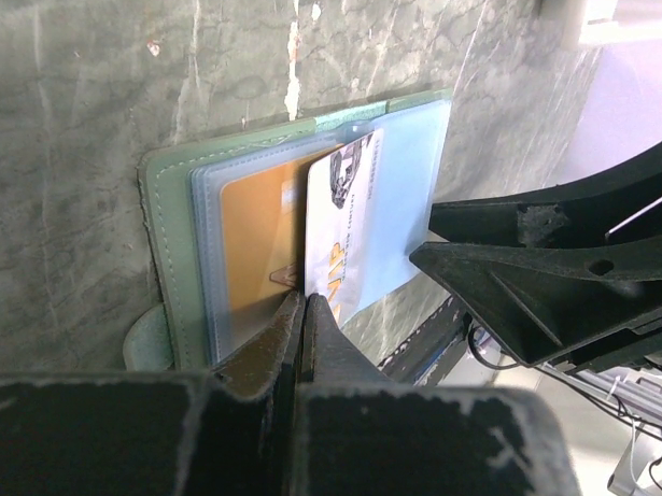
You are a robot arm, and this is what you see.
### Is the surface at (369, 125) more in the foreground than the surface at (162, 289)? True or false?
false

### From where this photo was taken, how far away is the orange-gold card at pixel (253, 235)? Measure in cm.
12.5 cm

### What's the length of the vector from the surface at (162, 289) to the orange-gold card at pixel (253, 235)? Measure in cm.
3.0 cm

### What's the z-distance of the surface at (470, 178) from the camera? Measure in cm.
29.2 cm

